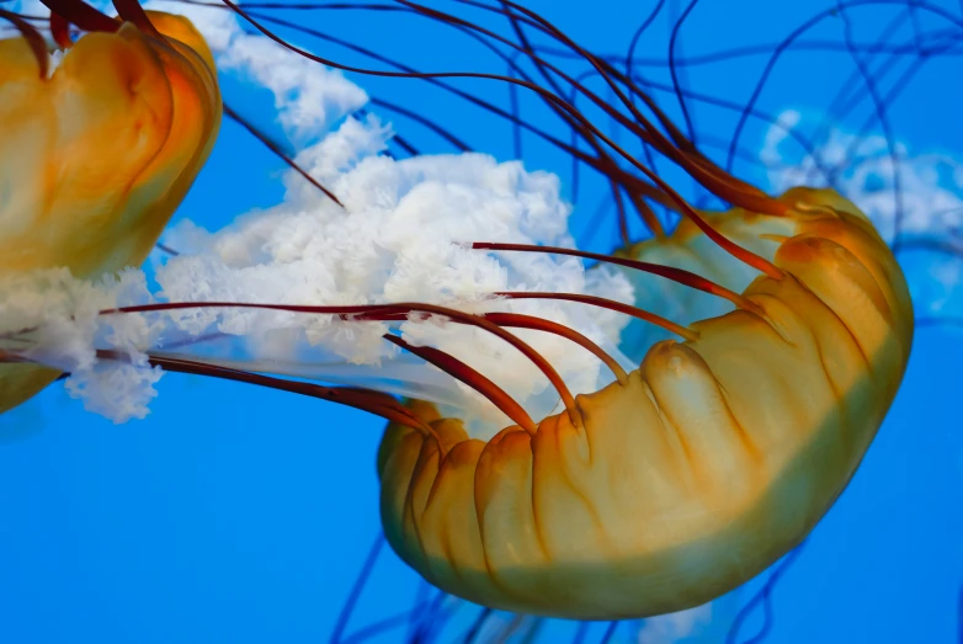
- From this vantage point, how far off is the yellow jellyfish bell @ column 674, row 436?
- Approximately 50cm
